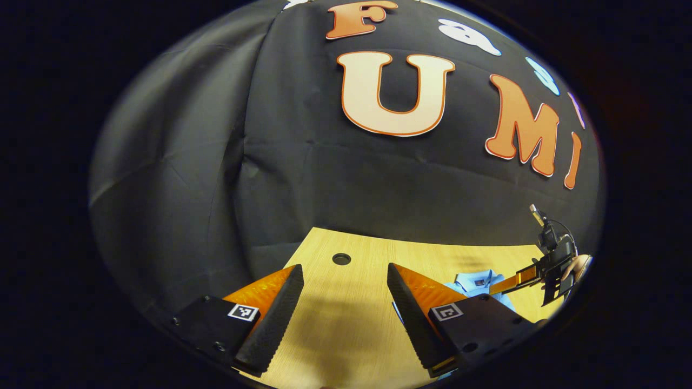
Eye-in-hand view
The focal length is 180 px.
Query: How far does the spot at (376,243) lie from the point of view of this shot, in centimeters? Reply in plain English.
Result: The camera sees the spot at (376,243) at a depth of 57.0 centimeters.
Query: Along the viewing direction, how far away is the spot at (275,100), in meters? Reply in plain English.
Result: Seen from the camera, the spot at (275,100) lies at a depth of 0.396 meters.
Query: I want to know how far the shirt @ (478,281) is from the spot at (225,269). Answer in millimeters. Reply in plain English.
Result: The shirt @ (478,281) and the spot at (225,269) sit about 781 millimeters from each other.
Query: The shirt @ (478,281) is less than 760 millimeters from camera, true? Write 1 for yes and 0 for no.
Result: 1
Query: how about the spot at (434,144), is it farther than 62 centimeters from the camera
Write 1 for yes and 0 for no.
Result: 0
